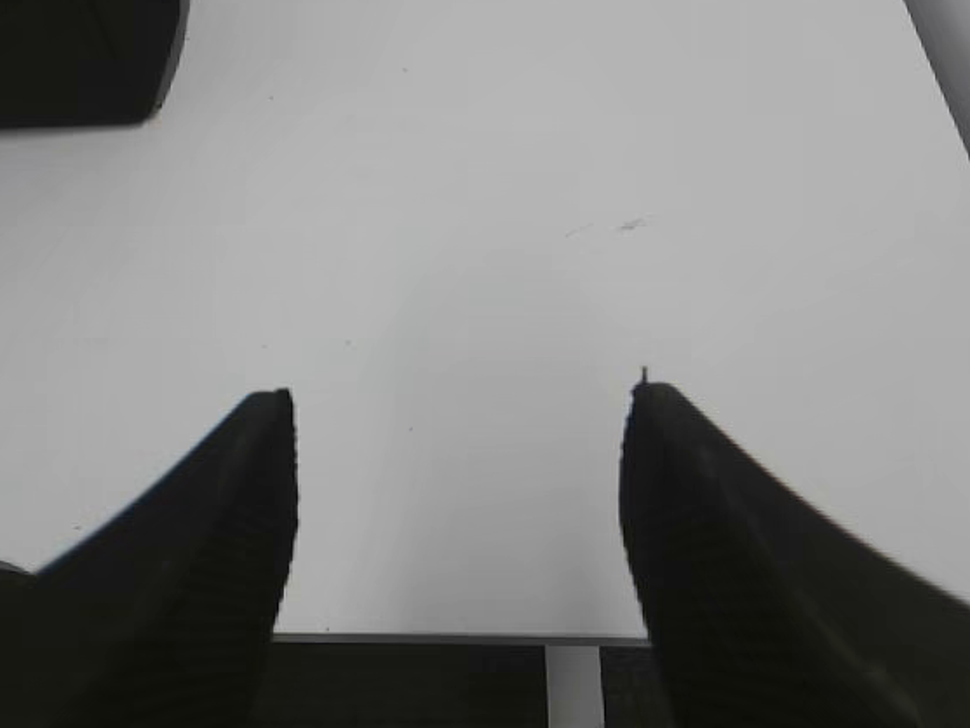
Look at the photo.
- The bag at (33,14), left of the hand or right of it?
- left
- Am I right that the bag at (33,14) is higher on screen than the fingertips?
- Yes.
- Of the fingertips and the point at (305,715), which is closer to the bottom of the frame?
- The point at (305,715) is closer to the bottom edge than the fingertips.
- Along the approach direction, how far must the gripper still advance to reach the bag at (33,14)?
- The bag at (33,14): 30.4 cm.
